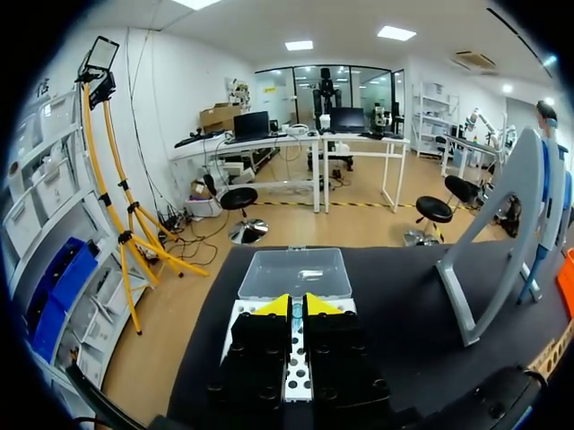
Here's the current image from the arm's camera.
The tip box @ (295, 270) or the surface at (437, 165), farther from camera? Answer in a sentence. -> The surface at (437, 165) is farther.
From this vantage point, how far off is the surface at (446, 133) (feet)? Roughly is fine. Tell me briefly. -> Close to 10ft.
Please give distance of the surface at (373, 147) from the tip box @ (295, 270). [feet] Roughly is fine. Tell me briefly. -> approx 14ft
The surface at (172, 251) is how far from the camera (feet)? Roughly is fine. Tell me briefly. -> 5ft from the camera.
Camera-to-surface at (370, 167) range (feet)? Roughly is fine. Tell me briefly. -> 9ft, roughly.
